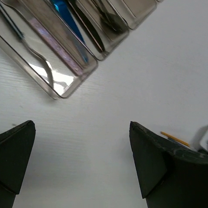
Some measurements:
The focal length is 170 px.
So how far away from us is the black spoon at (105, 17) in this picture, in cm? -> 32.0 centimetres
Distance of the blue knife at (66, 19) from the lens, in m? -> 0.285 metres
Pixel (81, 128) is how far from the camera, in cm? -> 30.1 centimetres
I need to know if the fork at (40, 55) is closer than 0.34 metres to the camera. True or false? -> true
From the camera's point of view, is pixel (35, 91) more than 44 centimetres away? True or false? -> false
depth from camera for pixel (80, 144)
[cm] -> 30.0 centimetres
